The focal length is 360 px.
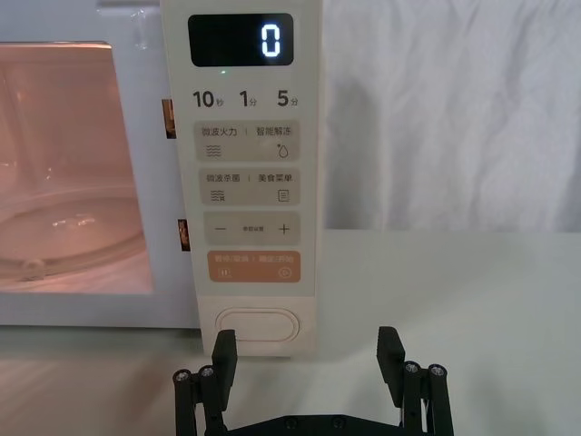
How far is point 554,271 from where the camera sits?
0.390 m

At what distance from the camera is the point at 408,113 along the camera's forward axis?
515mm

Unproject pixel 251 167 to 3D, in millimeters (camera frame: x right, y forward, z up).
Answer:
(-22, 203, 30)

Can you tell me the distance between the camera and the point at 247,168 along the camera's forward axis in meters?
0.204

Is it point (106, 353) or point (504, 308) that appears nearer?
point (106, 353)

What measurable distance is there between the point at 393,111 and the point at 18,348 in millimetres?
505

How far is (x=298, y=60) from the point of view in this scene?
182mm

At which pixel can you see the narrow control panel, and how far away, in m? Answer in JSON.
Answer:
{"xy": [243, 163], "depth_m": 0.203}

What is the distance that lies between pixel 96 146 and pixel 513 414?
53.0 centimetres

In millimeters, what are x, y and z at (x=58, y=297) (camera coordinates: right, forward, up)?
(-179, 275, -60)

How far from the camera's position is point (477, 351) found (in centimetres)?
28.1

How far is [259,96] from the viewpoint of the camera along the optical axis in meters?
0.189

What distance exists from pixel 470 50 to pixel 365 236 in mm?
291

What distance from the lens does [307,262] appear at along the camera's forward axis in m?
0.226

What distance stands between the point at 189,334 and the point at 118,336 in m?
0.058

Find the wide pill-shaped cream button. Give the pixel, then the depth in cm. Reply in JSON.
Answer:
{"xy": [259, 325], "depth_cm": 24.6}

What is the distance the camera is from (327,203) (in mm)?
577

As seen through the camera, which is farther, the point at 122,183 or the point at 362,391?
the point at 122,183

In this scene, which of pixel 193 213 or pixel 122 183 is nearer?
pixel 193 213
